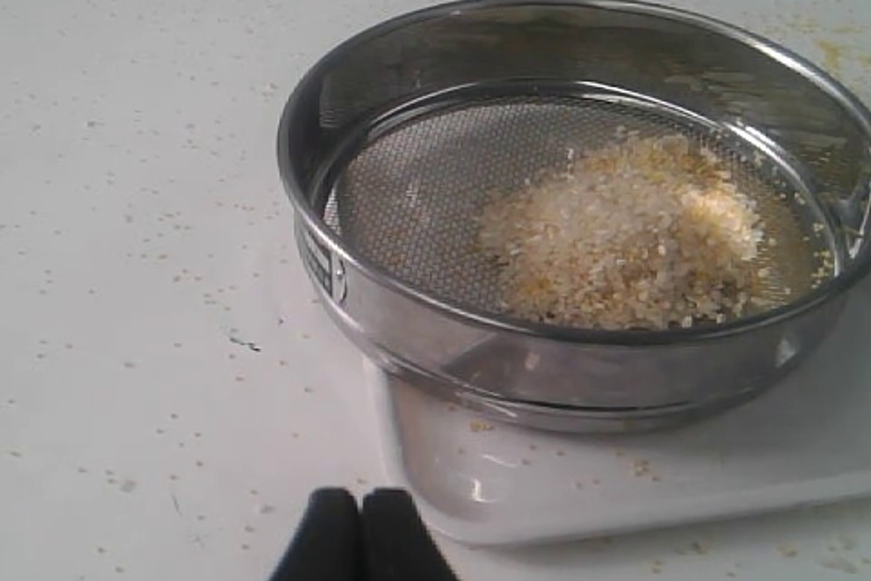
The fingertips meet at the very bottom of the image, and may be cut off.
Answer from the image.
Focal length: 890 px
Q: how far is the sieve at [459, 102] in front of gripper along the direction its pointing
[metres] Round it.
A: 0.31 metres
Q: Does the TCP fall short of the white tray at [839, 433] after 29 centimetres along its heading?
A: no
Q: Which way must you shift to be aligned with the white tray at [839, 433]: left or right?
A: right
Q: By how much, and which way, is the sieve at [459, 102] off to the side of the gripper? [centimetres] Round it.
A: 5 centimetres to the right
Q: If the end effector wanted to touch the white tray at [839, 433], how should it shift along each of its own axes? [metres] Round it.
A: 0.15 metres to the right, 0.06 metres down and 0.15 metres forward
